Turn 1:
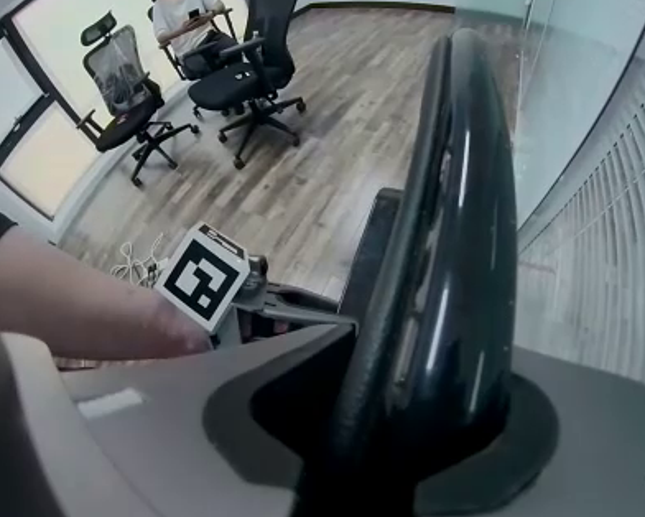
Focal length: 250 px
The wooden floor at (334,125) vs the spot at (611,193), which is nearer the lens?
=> spot at (611,193)
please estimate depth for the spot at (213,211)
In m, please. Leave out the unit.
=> 1.48
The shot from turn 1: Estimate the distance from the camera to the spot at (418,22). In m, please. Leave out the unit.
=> 1.94
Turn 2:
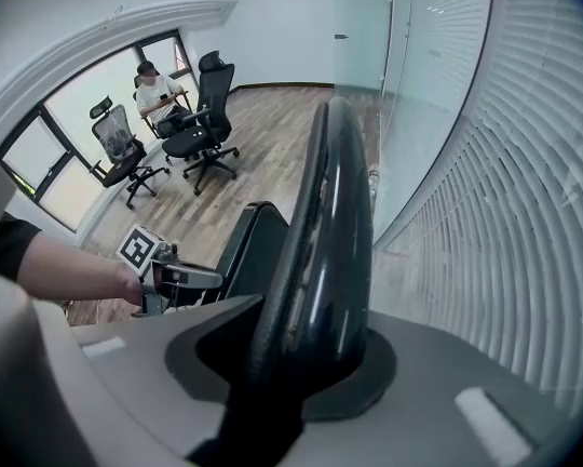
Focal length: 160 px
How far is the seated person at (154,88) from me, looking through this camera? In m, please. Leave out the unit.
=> 1.11
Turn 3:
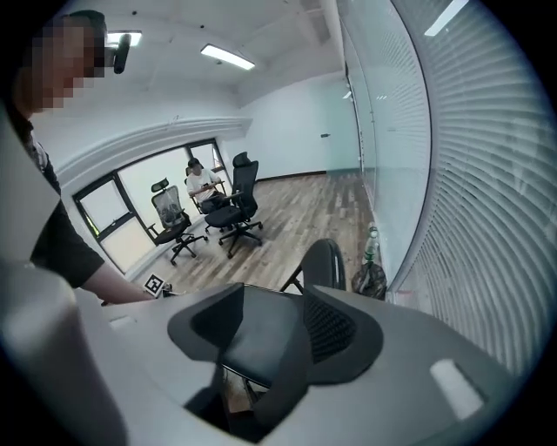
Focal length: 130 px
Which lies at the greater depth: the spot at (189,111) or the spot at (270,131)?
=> spot at (270,131)
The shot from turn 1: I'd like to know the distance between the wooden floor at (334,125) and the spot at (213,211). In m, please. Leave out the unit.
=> 0.93
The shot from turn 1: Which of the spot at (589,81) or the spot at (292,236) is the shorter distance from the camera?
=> spot at (589,81)
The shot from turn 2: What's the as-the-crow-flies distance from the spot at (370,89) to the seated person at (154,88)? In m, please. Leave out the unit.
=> 3.50
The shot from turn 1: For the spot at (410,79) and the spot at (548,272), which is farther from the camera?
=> spot at (410,79)
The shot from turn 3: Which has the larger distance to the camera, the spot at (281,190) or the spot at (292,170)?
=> spot at (292,170)
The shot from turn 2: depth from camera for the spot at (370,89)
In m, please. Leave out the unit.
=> 2.23
